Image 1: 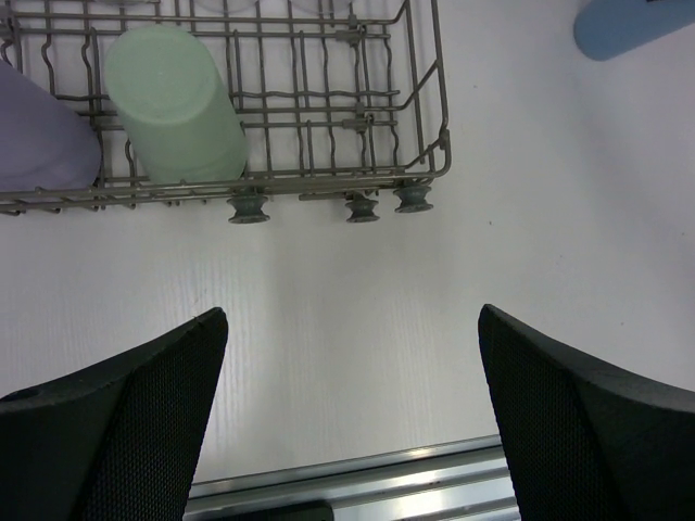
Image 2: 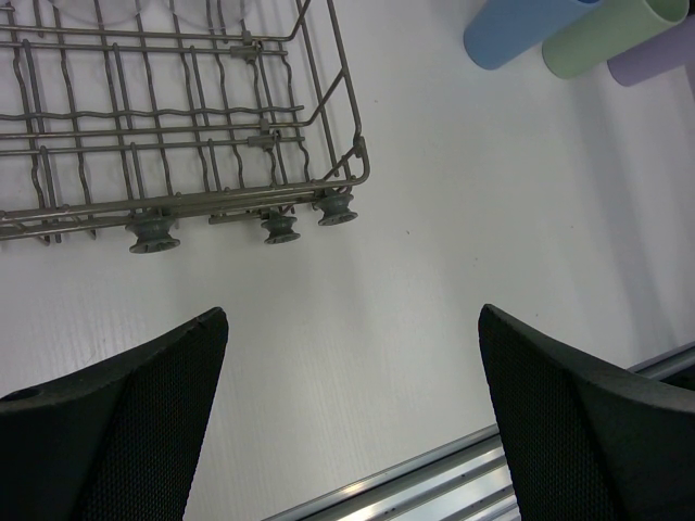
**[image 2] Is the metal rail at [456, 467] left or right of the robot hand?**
right

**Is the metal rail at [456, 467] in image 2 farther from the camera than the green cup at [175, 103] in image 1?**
yep

